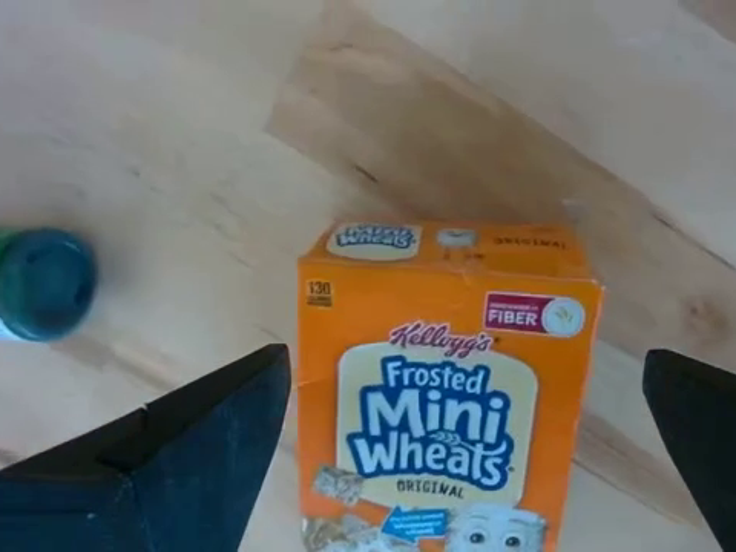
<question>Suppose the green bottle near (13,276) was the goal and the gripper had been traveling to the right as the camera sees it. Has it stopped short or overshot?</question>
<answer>Overshot</answer>
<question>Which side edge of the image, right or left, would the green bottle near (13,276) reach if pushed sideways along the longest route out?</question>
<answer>Right</answer>
